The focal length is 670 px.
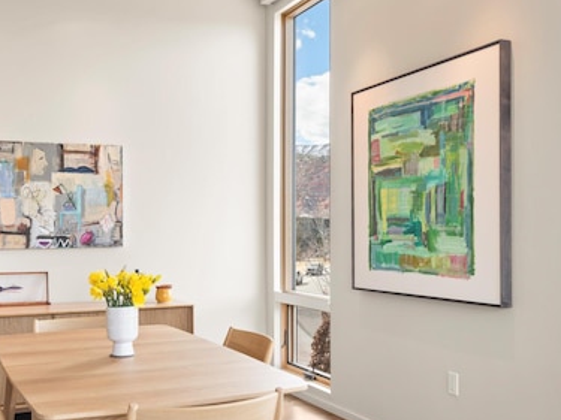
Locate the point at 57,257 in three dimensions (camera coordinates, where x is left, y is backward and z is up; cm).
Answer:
(157, -464, -34)

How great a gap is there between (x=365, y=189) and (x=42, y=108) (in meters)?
2.31

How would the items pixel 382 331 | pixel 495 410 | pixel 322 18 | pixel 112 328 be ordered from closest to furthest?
1. pixel 112 328
2. pixel 495 410
3. pixel 382 331
4. pixel 322 18

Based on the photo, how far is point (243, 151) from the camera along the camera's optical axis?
5.35 m

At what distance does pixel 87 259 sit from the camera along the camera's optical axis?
15.5 feet

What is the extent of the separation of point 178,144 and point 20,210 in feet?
4.20

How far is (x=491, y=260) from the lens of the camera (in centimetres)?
319

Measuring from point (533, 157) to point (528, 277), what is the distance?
53 centimetres

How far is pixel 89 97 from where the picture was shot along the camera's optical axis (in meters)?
4.79

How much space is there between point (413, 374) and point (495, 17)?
1898 mm

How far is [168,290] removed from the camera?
468 centimetres

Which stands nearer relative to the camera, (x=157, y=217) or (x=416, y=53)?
(x=416, y=53)

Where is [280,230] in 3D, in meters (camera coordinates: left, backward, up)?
(0.00, -5.36, -0.17)

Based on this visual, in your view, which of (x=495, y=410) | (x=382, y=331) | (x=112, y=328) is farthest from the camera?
(x=382, y=331)

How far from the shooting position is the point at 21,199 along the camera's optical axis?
4487mm

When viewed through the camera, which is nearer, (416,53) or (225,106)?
(416,53)

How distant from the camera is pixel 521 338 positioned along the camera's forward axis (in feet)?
10.1

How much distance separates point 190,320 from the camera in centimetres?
459

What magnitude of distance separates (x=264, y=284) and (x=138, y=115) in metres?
1.66

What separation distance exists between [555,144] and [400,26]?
133 centimetres

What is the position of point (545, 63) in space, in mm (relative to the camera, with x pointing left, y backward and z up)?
(-1126, -3003, 625)

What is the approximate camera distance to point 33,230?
4525 mm

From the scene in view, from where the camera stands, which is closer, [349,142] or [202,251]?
[349,142]
